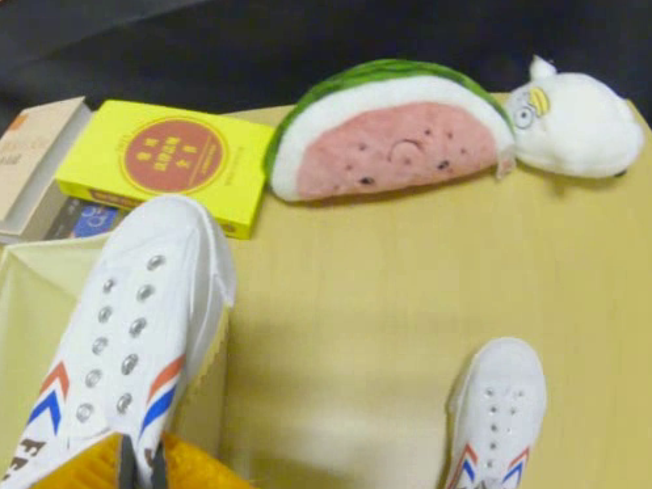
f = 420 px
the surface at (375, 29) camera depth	22.9 inches.
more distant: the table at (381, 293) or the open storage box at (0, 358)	The table.
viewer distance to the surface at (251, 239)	19.3 inches.
